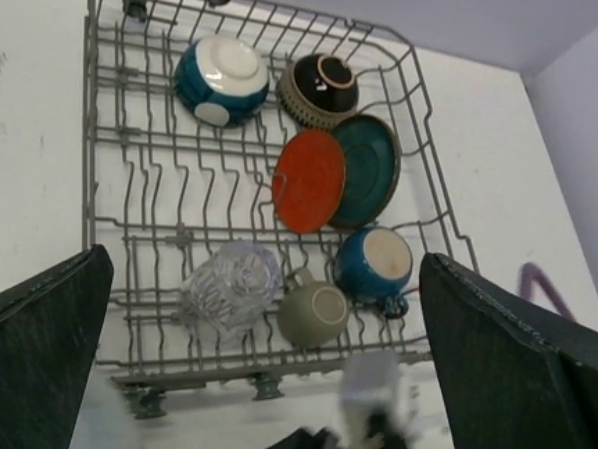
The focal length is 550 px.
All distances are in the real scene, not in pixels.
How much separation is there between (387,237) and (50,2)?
19.31 inches

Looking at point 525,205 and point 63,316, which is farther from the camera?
point 525,205

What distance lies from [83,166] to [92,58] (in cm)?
12.2

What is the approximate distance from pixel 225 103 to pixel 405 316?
336mm

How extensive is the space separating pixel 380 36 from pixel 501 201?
12.83 inches

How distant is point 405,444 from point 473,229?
60.8 cm

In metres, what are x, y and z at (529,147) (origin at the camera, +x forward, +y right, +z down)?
(0.931, 0.394, -0.132)

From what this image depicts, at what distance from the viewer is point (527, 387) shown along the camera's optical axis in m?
0.085

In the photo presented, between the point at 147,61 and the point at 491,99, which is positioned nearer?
the point at 147,61

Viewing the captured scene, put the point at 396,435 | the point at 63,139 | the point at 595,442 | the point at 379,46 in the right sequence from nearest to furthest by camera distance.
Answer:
the point at 595,442 → the point at 396,435 → the point at 63,139 → the point at 379,46

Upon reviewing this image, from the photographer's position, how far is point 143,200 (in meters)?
0.582

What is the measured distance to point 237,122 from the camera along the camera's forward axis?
0.660m

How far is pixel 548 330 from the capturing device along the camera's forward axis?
3.58 inches

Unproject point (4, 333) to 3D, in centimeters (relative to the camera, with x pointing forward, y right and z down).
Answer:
(9.5, -5.2, 1.9)

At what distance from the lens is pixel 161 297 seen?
0.552m

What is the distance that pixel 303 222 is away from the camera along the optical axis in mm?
610

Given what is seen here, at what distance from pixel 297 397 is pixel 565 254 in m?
0.522

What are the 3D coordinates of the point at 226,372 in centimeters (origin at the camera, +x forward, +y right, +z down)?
(46.1, -6.1, 12.4)

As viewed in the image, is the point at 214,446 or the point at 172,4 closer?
the point at 214,446

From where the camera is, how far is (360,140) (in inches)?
25.50

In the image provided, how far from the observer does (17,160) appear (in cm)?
54.3

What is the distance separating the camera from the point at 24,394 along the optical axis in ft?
0.335

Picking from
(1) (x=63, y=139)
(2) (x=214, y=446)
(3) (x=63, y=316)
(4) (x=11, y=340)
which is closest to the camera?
(4) (x=11, y=340)
